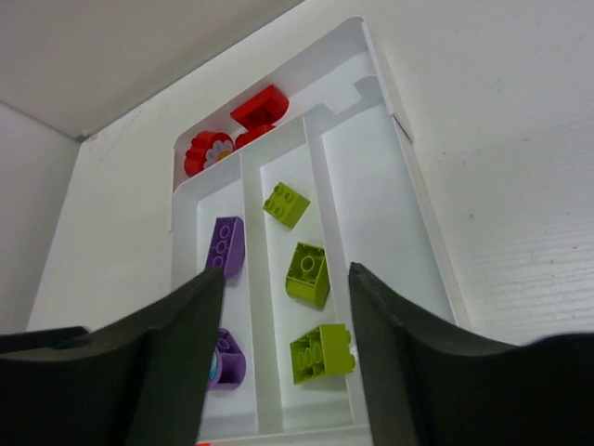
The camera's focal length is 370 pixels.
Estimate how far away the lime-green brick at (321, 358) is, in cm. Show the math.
Physical size ~ 3.1 cm
Edges: (315, 328), (325, 375)
Size in pixels = sqrt((325 - 315)**2 + (375 - 328)**2) = 48 px
Depth = focal length * physical size / size in pixels = 370 * 3.1 / 48 = 23.9 cm
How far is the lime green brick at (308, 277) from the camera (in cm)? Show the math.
Physical size ~ 4.4 cm
Edges: (302, 300), (318, 247)
Size in pixels = sqrt((318 - 302)**2 + (300 - 247)**2) = 55 px
Depth = focal length * physical size / size in pixels = 370 * 4.4 / 55 = 29.6 cm
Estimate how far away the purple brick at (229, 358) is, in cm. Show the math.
Physical size ~ 4.4 cm
Edges: (223, 390), (234, 341)
Size in pixels = sqrt((234 - 223)**2 + (390 - 341)**2) = 50 px
Depth = focal length * physical size / size in pixels = 370 * 4.4 / 50 = 32.6 cm
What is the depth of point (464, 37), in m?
0.317
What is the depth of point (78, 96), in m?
0.684
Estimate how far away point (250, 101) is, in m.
0.409
